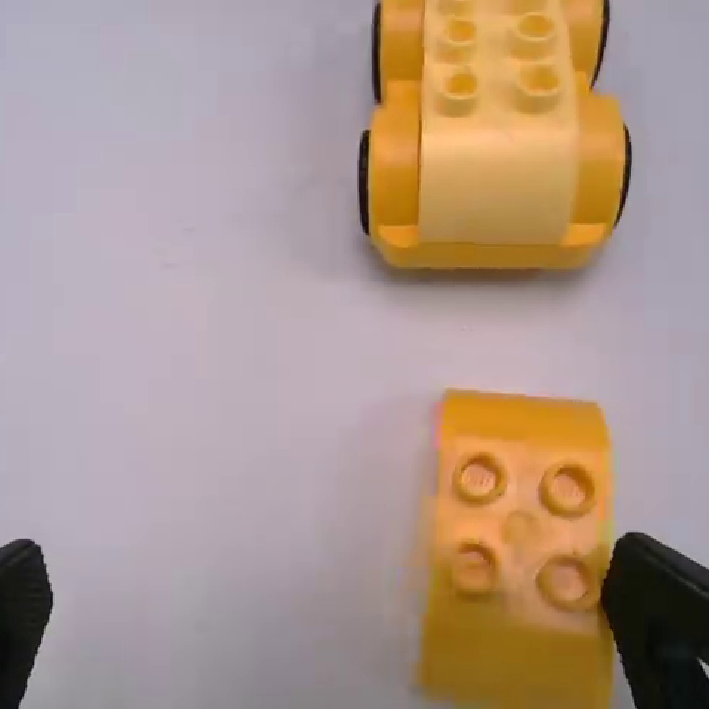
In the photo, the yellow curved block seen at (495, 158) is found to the right of the gripper.
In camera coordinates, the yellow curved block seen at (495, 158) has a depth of one hundred eighteen millimetres.
